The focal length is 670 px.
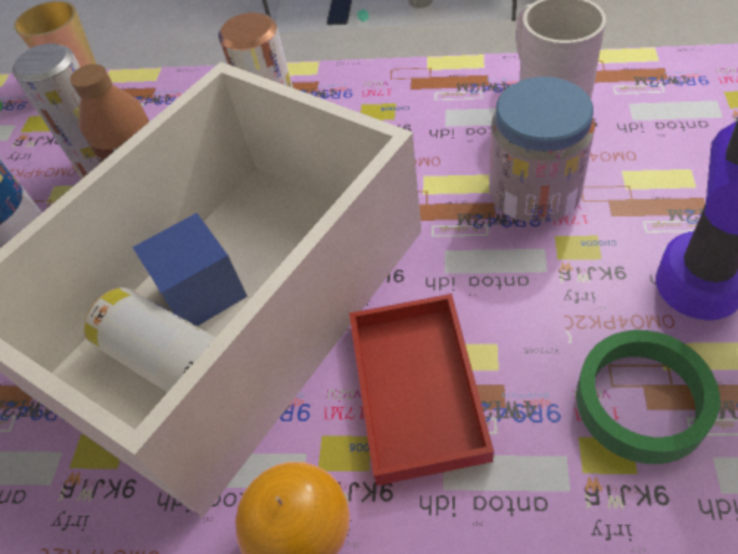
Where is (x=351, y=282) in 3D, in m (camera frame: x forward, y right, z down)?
(0.533, -0.014, 0.004)

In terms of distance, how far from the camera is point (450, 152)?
26.44 inches

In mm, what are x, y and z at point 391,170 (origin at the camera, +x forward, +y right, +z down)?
(514, 17, -82)

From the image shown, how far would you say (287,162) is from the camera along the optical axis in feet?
2.102

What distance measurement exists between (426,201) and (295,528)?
1.101 feet

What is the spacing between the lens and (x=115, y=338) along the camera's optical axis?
525mm

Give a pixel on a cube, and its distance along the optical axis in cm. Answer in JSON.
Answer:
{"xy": [192, 270], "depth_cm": 53.9}

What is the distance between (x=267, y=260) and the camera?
61.3 cm

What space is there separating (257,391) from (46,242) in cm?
19.6

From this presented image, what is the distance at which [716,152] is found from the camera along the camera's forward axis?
0.445m

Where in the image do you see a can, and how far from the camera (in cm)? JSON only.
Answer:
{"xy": [145, 336], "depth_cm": 51.5}

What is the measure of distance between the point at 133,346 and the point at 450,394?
0.242m

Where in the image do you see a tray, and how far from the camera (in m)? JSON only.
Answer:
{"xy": [419, 391], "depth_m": 0.517}

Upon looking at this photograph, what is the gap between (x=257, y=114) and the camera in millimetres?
609

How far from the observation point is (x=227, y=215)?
2.138 ft

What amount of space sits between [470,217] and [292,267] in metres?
0.225

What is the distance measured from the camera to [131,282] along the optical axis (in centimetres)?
60.4
